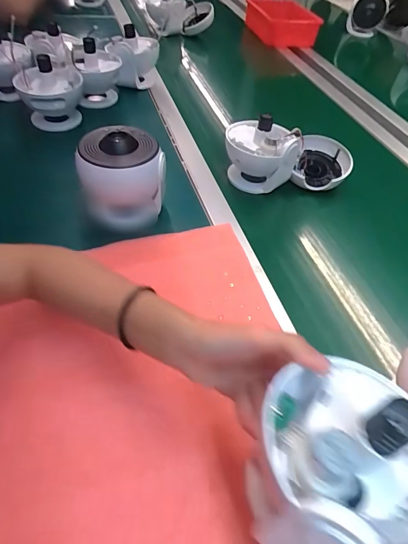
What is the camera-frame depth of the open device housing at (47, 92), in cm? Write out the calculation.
Opposite edges: (47, 54), (47, 131)
Real span across the view ≈ 14.8 cm
Span in the image = 131 - 54 = 77 px
Focal length ≈ 360 px
Depth = focal length × real span / span in the image = 360 × 14.8 / 77 = 69.2 cm
